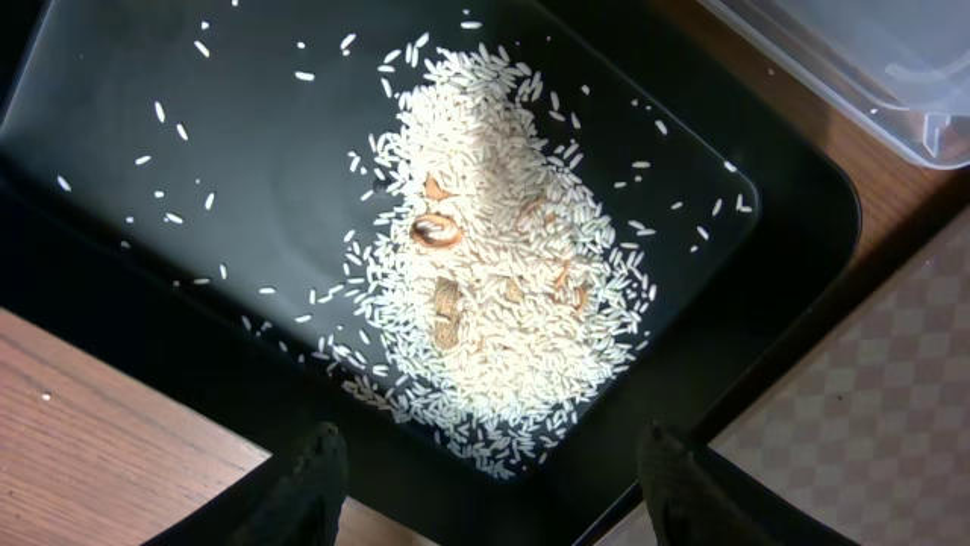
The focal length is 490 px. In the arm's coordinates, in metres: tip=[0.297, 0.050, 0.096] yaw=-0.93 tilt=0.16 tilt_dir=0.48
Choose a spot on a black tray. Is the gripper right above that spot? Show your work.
Black tray: pixel (82, 128)
Spot straight below the gripper: (480, 285)
Offset right in the picture ≈ -0.143 m
Offset up in the picture ≈ 0.058 m
Picture right, in the arm's axes = (cos(yaw), sin(yaw)) = (cos(-0.93), sin(-0.93)) = (0.598, -0.802)
Picture up, in the arm's axes = (-sin(yaw), cos(yaw)) = (0.802, 0.598)
Move = offset right × picture right + offset up × picture up = -0.143 × (0.598, -0.802) + 0.058 × (0.802, 0.598) = (-0.039, 0.149) m
Goal = tip + move = (0.297, 0.050) + (-0.039, 0.149) = (0.258, 0.199) m
Distance to move = √((-0.039)² + 0.149²) = 0.154 m
Lined up (within 0.02 m)? 0.154 ≥ 0.02, so no
